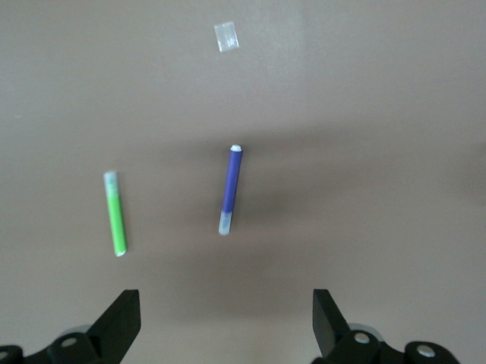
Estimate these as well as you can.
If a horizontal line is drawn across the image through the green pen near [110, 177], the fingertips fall below it.
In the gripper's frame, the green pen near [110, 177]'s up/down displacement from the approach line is 5.0 cm up.
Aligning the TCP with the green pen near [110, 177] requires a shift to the left.
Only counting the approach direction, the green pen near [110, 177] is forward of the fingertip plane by 26.0 cm.
